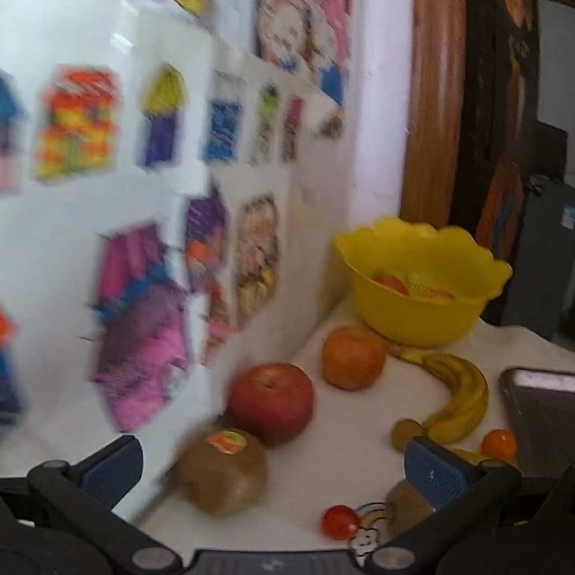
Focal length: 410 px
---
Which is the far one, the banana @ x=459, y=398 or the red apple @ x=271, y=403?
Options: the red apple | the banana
the banana
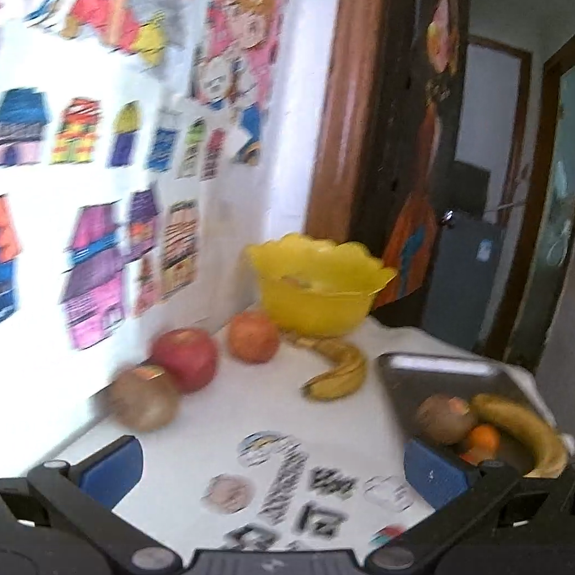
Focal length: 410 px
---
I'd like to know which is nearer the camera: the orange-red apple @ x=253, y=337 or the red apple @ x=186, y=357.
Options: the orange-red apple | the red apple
the red apple
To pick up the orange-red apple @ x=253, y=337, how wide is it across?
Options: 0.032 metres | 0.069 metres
0.069 metres
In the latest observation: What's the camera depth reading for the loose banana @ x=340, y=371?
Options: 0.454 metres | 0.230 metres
0.454 metres
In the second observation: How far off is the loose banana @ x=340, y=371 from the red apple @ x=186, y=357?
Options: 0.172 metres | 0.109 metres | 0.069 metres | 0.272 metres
0.172 metres
